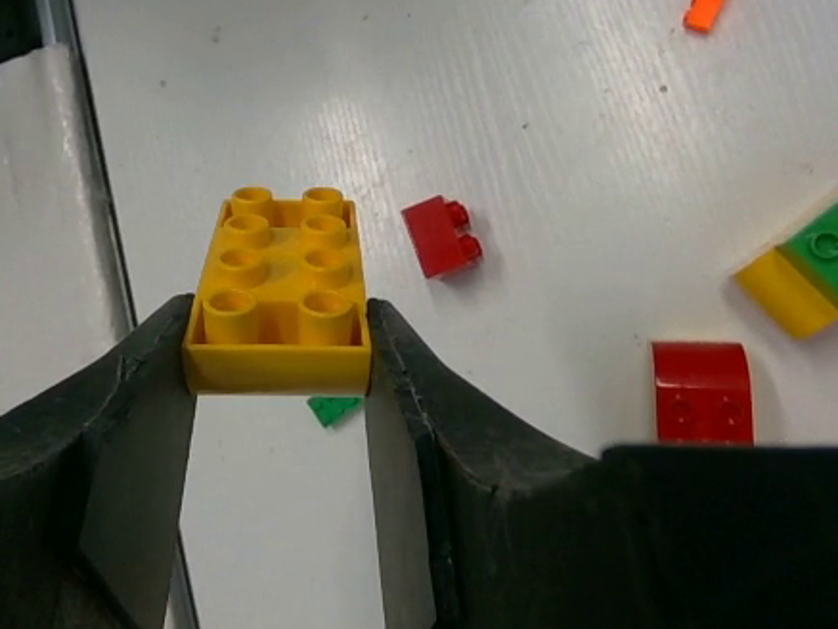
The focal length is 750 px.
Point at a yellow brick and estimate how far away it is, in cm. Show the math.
Location: (278, 293)
Endpoints: (198, 291), (364, 291)
Size in the image = 364 - 198 = 166 px
True size: about 3.1 cm
Distance from the camera = focal length * true size / size in the image = 750 * 3.1 / 166 = 14.0 cm
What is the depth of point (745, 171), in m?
0.31
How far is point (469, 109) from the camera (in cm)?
35.1
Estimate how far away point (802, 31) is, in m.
0.30
